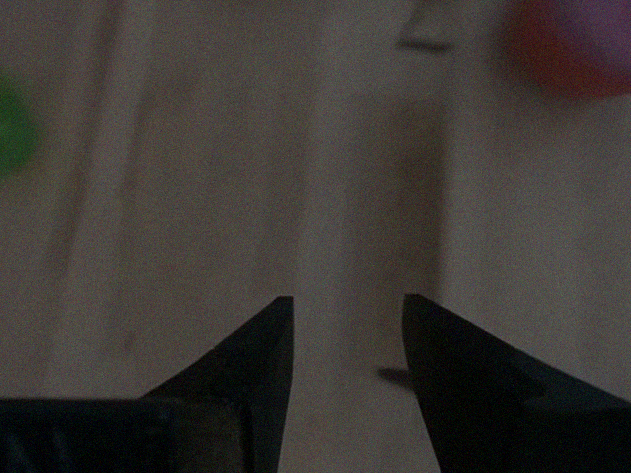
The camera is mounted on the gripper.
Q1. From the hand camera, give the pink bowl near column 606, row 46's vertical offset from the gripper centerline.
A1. I'd say 7.8 centimetres up.

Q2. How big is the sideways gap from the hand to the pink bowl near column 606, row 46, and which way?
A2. About 19.1 centimetres to the right.

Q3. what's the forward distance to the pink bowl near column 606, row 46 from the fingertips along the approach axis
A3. About 21.4 centimetres.

